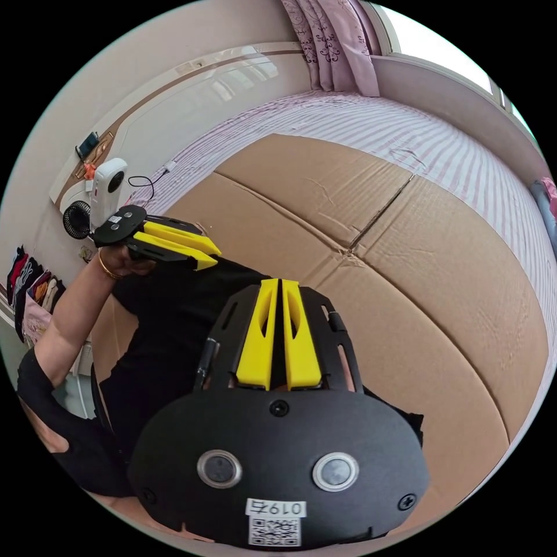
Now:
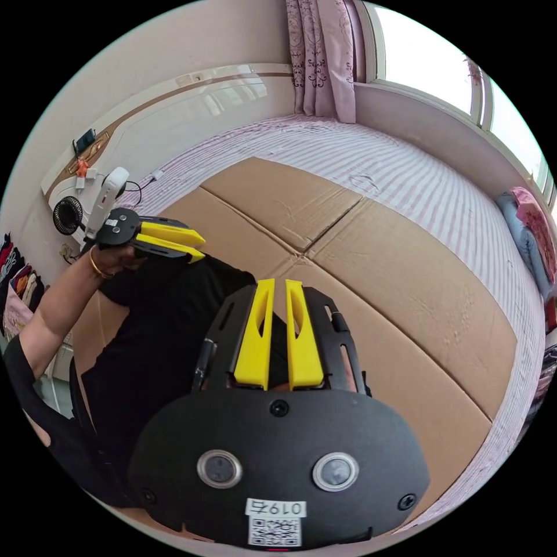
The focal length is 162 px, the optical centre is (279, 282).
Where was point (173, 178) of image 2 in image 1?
[186, 168]
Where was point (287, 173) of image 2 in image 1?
[316, 147]
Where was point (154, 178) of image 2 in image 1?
[167, 170]
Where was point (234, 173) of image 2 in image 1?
[252, 153]
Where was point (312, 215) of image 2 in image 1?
[356, 197]
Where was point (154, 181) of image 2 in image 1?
[166, 173]
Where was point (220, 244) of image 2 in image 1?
[240, 239]
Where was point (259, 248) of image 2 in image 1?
[290, 242]
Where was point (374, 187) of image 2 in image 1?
[420, 164]
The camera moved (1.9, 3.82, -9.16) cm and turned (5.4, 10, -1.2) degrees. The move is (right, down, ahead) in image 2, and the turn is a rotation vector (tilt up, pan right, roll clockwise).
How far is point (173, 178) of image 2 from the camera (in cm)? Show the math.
In image 1: (186, 168)
Lens distortion: too large to triangulate
Depth ~ 73.0 cm
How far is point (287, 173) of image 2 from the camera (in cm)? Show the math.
In image 1: (316, 147)
Lens distortion: too large to triangulate
Depth ~ 53.8 cm
